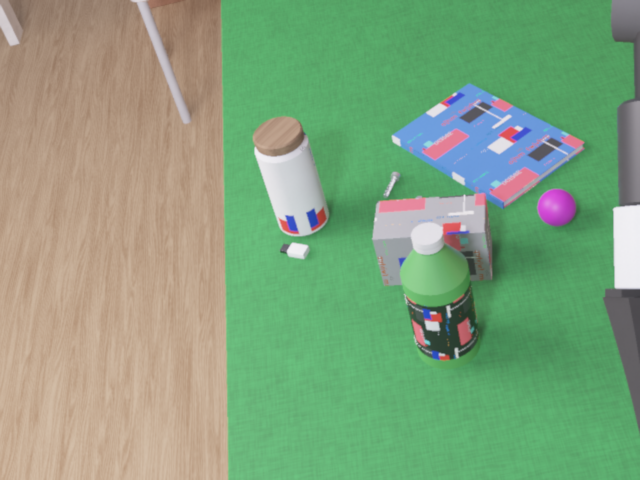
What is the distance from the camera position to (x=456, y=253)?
988mm

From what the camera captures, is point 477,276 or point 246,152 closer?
point 477,276

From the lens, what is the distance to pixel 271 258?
1.23 meters

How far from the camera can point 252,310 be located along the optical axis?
1.17 meters

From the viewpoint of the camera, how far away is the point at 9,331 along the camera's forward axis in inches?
103.62

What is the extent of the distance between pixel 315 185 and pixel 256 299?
0.15 meters

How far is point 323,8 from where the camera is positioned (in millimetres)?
1619

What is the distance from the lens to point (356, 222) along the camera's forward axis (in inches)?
48.92

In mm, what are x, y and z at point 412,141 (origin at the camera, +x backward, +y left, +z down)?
(-1315, -120, -128)

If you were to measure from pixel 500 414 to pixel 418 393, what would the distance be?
0.288 ft

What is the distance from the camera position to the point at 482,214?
1095 mm

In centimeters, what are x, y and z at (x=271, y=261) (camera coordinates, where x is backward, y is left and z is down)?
(-122.5, 5.9, 2.6)

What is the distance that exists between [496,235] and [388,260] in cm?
14.1

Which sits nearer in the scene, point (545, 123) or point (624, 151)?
point (624, 151)

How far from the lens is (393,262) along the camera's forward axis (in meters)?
1.13

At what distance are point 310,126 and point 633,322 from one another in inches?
30.98

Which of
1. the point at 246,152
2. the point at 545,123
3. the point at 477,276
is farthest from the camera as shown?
the point at 246,152
